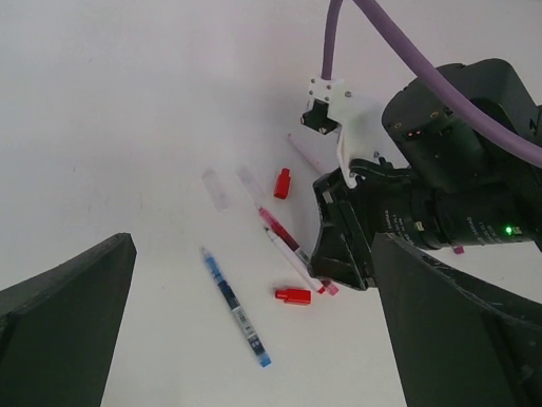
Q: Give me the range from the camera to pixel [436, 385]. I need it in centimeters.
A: 10.1 centimeters
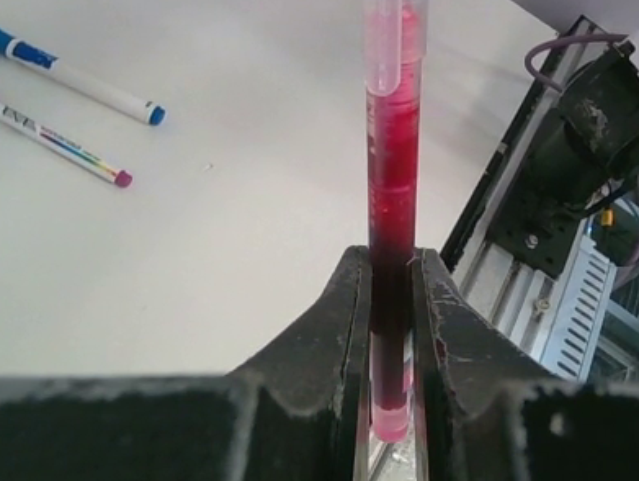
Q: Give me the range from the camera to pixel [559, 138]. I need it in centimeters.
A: 50.6 centimeters
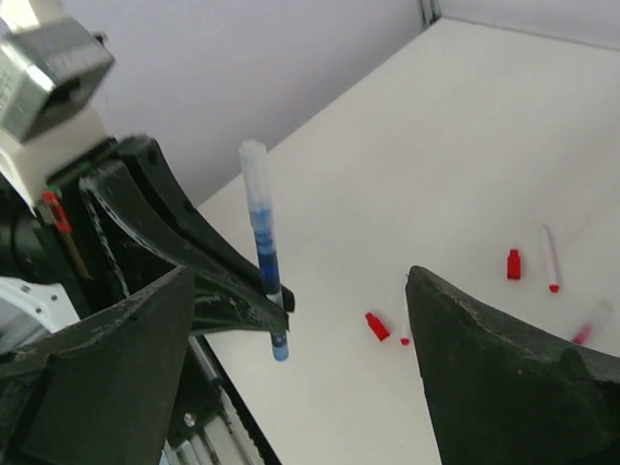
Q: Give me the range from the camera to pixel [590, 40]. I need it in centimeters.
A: 64.8 centimeters
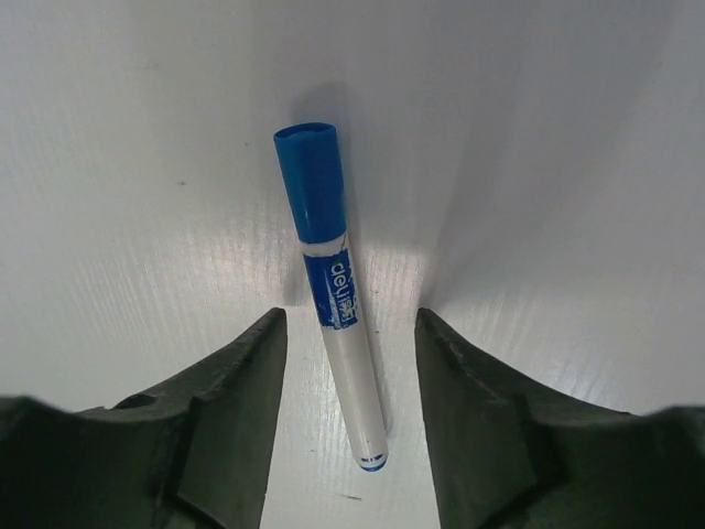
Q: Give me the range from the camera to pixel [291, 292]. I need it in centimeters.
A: 15.4 centimeters
